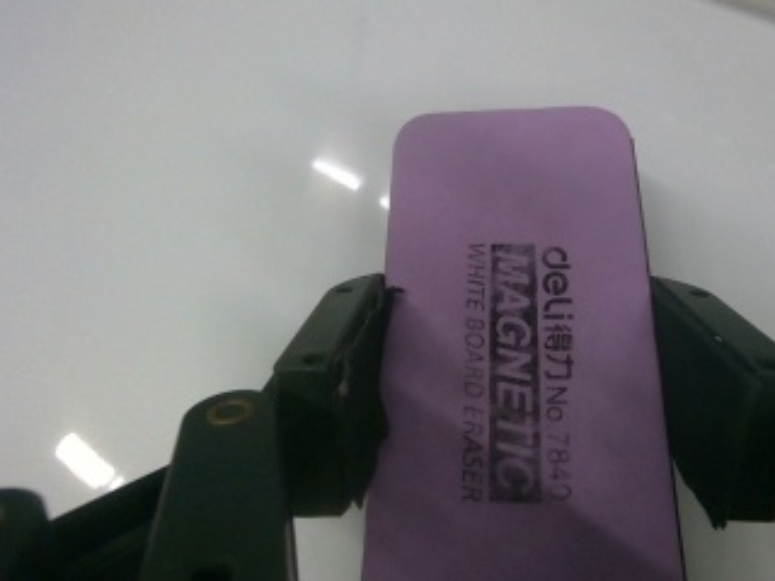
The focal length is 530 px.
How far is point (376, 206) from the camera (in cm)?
14.0
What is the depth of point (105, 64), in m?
0.164
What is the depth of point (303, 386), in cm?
6.7
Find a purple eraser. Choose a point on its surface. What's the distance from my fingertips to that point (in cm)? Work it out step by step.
Where the fingertips would meet: pixel (503, 320), depth ≈ 11.2 cm
Purple eraser: pixel (521, 490), depth ≈ 7.7 cm
Forward = object depth − fingertip depth = 7.7 − 11.2 = -3.5 cm
Right of the fingertips ≈ 0.0 cm
Down from the fingertips ≈ 2.3 cm
Total distance = √(forward² + right² + down²) = √((-3.5)² + 0.0² + 2.3²) = 4.2 cm
